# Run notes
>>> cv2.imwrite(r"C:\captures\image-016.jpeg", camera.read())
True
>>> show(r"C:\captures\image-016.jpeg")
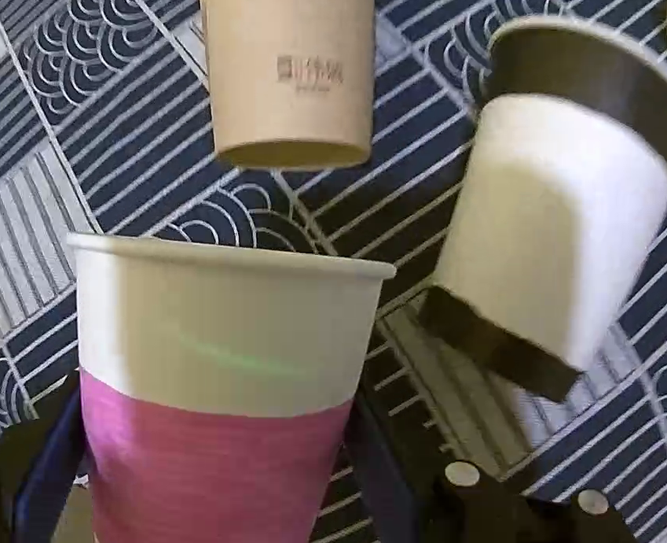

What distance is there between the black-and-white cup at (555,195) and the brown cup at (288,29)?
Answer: 3.4 in.
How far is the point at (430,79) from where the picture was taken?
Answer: 6.9 in.
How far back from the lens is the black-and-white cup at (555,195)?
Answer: 4.3 in.
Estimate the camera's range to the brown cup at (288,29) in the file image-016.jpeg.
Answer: 5.0 in.
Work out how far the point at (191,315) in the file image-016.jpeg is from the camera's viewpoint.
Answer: 2.9 in.
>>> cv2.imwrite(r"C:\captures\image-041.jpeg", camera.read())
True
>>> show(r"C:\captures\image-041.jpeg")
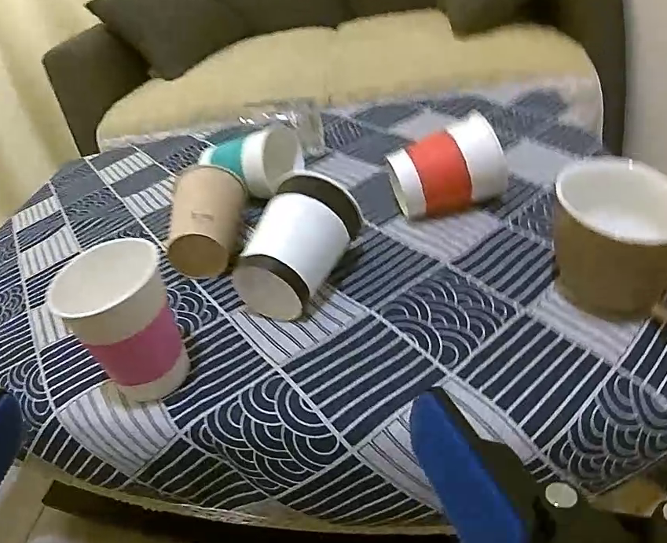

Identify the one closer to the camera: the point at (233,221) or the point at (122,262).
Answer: The point at (122,262).
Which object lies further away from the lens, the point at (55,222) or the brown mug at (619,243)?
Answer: The point at (55,222).
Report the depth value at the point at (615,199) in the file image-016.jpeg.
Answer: 4.2 in.
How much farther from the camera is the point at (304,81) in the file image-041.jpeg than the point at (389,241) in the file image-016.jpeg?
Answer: 30.2 in.
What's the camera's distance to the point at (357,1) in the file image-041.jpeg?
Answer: 49.5 in.
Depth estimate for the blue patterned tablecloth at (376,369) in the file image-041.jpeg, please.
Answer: 11.3 in.
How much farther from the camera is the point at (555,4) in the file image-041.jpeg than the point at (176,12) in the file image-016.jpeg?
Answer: 26.3 in.
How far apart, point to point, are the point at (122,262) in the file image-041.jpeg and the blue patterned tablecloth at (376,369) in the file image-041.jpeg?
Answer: 6.6 in.
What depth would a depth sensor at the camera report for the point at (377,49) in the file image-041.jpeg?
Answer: 38.4 in.
